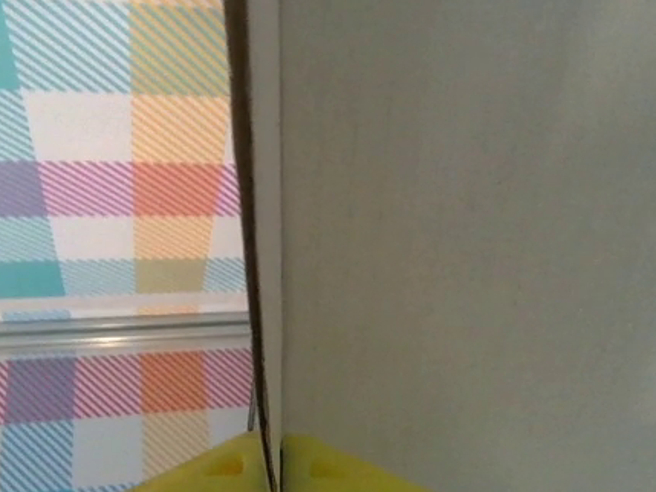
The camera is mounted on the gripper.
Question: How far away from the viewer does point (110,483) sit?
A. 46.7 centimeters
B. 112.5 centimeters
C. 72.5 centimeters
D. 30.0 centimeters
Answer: C

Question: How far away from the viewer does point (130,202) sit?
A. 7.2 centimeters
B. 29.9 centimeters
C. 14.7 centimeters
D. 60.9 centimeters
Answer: D

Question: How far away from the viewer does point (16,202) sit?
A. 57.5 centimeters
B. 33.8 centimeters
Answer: A

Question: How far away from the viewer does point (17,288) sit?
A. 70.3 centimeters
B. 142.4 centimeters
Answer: A

